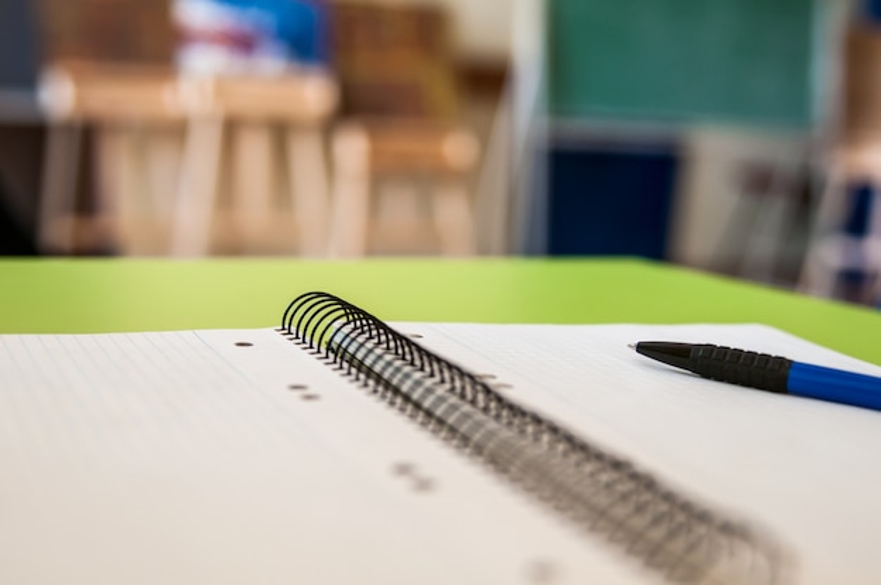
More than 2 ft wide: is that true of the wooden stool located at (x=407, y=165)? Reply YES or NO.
NO

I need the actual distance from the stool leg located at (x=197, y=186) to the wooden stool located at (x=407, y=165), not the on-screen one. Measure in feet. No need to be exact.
A string stretched from the stool leg located at (x=197, y=186) to the wooden stool located at (x=407, y=165) would measure 2 ft.

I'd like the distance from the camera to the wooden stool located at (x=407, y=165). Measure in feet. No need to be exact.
Measured from the camera, the wooden stool located at (x=407, y=165) is 14 ft away.

